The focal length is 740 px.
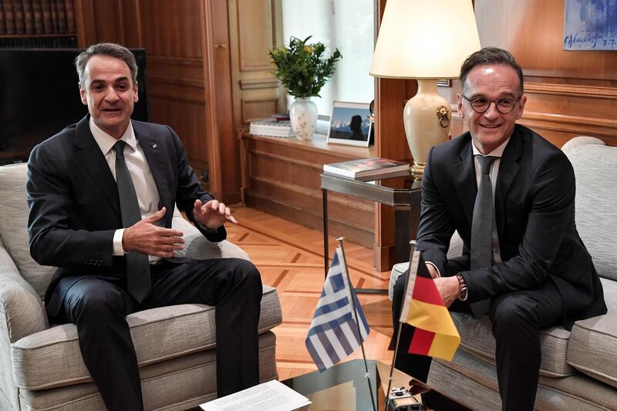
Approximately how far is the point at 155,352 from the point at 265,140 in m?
2.98

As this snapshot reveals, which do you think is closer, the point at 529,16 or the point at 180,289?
the point at 180,289

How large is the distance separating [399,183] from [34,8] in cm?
380

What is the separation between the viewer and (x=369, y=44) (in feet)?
14.6

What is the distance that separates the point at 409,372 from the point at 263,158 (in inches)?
120

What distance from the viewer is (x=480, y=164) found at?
7.04 ft

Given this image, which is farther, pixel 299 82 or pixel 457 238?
pixel 299 82

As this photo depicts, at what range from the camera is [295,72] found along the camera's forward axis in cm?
450

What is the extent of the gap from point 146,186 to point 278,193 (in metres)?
2.60

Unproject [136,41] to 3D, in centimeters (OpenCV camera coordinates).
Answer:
(-136, -130, 589)

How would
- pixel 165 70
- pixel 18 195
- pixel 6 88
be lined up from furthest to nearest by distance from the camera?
pixel 165 70 > pixel 6 88 > pixel 18 195

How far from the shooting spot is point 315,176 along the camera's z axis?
4574 millimetres

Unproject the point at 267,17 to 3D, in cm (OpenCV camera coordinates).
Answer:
(-28, -129, 510)

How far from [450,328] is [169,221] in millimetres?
1172

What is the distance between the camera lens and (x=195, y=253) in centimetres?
247

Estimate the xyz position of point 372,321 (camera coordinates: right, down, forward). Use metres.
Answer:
(0.27, 0.49, 3.14)

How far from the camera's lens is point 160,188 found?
237 centimetres

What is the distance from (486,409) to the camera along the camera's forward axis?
7.00 ft

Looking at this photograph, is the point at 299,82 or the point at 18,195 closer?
the point at 18,195

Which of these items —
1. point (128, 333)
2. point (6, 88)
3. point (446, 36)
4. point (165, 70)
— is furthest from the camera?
point (165, 70)

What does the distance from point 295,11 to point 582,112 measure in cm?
266

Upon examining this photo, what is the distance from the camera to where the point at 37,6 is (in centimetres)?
561

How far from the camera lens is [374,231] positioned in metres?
4.12
